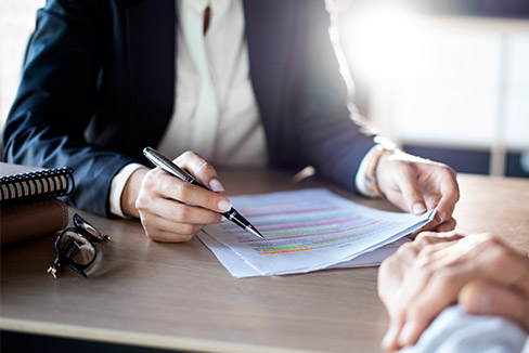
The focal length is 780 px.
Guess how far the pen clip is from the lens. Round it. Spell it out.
Twenty-nine inches
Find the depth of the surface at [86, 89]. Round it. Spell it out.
Thirty-eight inches
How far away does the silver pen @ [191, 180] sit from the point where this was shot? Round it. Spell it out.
Twenty-eight inches
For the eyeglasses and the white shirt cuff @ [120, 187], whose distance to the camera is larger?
The white shirt cuff
